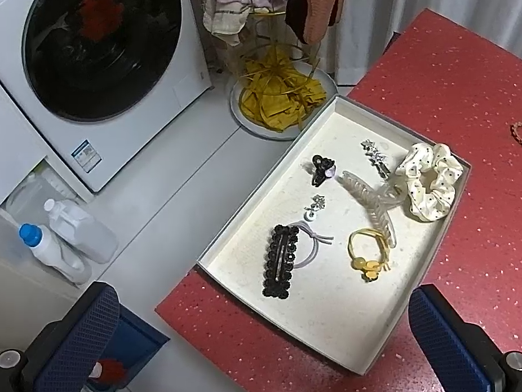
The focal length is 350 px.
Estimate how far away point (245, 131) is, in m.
1.215
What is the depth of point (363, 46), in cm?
110.8
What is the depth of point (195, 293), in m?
0.379
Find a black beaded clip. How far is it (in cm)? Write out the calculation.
Pixel: (281, 251)
Edges: (274, 297), (286, 225)
Apparent size = √((286 - 274)² + (297 - 225)²) = 73 px
Physical size ≈ 8.1 cm
Distance = focal length · physical size / apparent size = 350 · 8.1 / 73 = 38.8 cm
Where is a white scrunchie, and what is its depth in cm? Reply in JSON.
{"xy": [428, 205], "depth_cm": 38.7}
